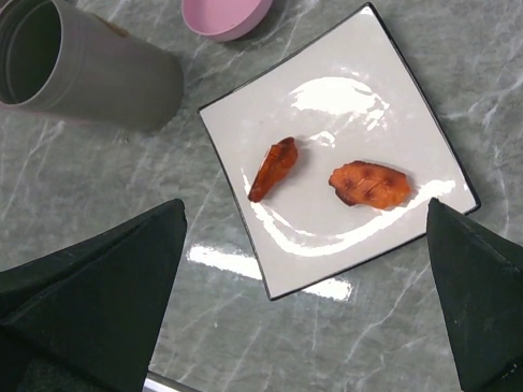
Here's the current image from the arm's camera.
Distance between the grey cylinder located at x=60, y=62 and the white plate located at x=345, y=95 please
Answer in cm. Format: JSON
=> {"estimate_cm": 25.0}
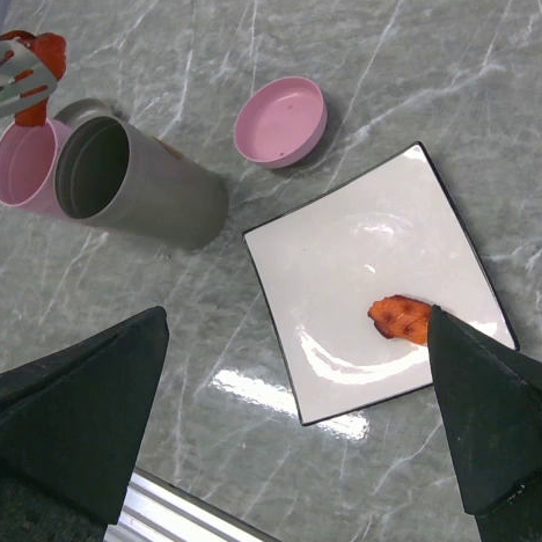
Distance between the grey cylinder located at x=177, y=209 and the pink cup located at x=26, y=153 please
Answer in cm. Format: JSON
=> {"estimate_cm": 20.8}
